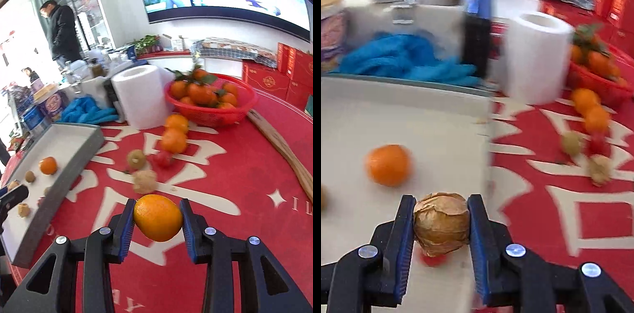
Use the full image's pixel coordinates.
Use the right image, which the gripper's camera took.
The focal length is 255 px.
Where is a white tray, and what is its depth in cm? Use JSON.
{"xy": [348, 113], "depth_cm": 27.9}
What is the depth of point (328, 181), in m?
0.214
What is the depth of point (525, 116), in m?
0.285
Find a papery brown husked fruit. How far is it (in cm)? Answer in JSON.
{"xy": [442, 222], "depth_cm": 10.1}
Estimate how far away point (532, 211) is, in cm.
19.9
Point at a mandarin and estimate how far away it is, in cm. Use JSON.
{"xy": [388, 165], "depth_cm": 19.3}
